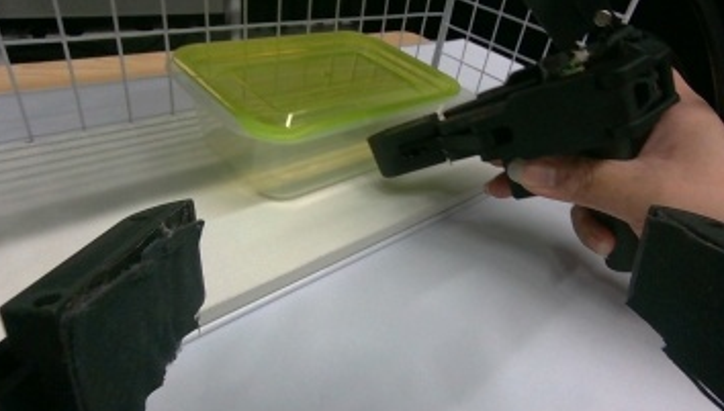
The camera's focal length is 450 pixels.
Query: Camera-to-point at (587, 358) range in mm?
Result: around 209 millimeters
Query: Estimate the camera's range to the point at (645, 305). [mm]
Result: around 86 millimeters
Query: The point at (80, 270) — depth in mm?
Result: around 62 millimeters
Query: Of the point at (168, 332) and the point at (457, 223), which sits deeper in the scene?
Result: the point at (457, 223)
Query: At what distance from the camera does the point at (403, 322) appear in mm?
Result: around 209 millimeters
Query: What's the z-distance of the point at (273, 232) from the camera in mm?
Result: around 221 millimeters
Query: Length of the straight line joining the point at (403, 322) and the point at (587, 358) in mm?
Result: around 90 millimeters
